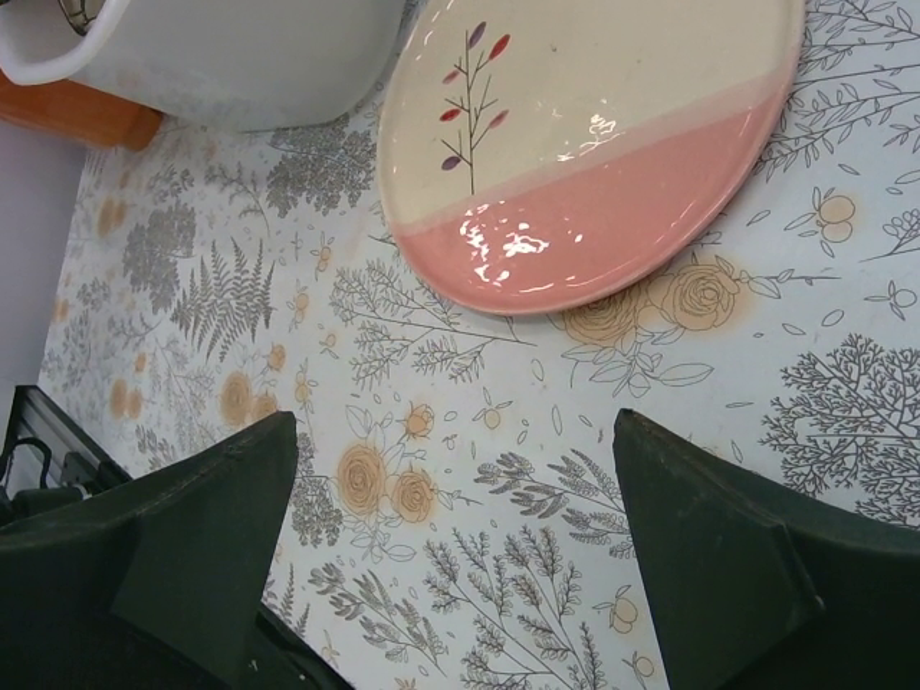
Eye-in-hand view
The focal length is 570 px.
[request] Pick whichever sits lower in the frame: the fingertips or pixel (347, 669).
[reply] pixel (347, 669)
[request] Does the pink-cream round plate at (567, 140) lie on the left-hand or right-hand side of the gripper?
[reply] right
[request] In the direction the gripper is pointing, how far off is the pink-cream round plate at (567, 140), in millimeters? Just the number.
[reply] 153
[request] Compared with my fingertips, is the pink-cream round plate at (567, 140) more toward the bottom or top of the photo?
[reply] top
